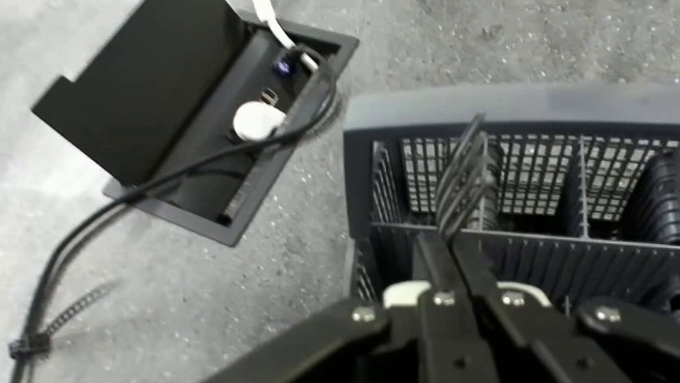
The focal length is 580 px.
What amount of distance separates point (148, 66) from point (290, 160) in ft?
0.50

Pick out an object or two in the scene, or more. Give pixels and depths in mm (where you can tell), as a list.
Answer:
- open outlet hatch (145, 75): 501 mm
- fork (461, 181)

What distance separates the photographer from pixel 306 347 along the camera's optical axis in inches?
4.22

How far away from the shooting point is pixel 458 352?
0.10 meters

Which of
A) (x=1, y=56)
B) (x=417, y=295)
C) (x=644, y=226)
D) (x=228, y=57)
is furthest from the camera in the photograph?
(x=1, y=56)

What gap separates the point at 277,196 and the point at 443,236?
0.31 metres

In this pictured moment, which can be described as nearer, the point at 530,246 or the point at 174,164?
the point at 530,246

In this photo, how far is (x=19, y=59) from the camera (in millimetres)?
607

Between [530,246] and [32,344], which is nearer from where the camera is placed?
[530,246]

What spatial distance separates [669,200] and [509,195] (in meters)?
0.10

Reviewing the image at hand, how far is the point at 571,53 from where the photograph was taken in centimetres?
49.1

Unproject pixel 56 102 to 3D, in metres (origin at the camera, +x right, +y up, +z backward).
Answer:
(-0.221, 0.069, -0.453)

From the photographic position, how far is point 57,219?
48.7 cm

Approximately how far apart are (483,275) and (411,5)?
460mm

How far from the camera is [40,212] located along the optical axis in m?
0.49

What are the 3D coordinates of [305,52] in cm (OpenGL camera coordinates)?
(-3.2, 12.8, -53.5)

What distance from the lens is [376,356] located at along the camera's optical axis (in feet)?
0.39

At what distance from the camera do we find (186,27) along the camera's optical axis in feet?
1.73
